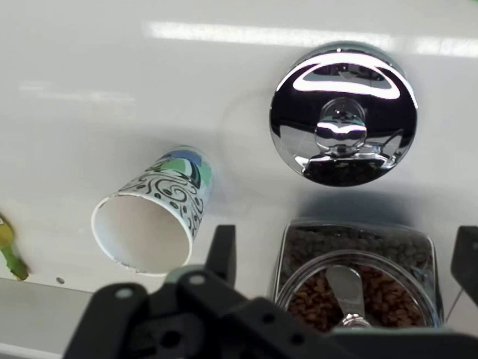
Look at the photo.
the paper cup width, estimated (millimeters) = 82
the paper cup depth (millimeters) = 388
longest extent of the paper cup (millimeters) = 115
